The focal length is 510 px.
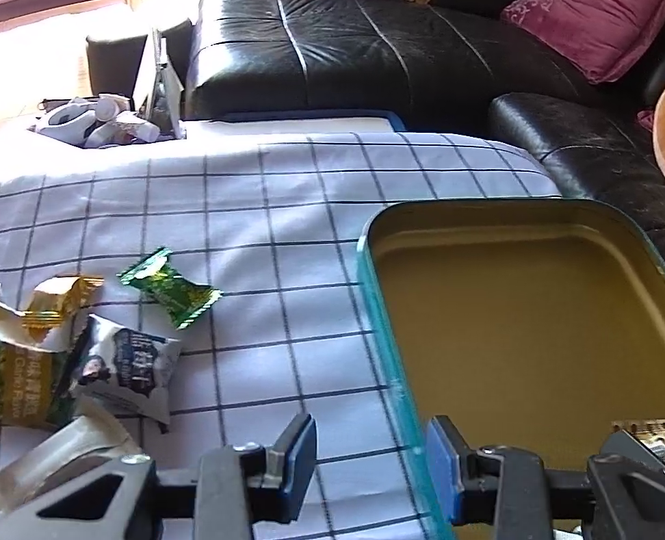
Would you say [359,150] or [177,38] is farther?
[177,38]

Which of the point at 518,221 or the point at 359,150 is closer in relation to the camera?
the point at 518,221

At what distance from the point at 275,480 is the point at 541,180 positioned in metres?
0.370

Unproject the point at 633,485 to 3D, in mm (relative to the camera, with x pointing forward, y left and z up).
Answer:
(76, -55, -40)

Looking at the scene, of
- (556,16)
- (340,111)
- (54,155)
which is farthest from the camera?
(556,16)

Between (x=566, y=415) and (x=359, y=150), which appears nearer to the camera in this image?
(x=566, y=415)

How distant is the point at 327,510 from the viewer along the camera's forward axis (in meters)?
0.207

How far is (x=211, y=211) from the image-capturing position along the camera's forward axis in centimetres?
32.9

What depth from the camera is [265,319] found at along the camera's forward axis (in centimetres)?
27.9

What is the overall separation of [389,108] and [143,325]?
3.211ft

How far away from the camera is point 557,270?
320 millimetres

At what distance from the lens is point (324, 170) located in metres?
0.369

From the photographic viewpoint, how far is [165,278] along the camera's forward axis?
0.272 m

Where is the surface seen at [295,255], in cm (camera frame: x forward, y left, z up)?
(31.2, 2.3, 0.9)

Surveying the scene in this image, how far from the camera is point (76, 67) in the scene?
2070 millimetres

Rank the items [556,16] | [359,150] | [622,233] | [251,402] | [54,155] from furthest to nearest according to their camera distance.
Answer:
[556,16] → [54,155] → [359,150] → [622,233] → [251,402]

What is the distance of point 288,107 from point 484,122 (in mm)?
477

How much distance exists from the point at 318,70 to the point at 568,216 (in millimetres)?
895

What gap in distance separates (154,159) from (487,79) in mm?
1055

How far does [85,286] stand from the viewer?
0.271m

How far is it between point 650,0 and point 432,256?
4.968ft

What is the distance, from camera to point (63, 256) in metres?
0.291

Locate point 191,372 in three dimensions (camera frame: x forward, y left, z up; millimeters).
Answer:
(253, 73, -52)
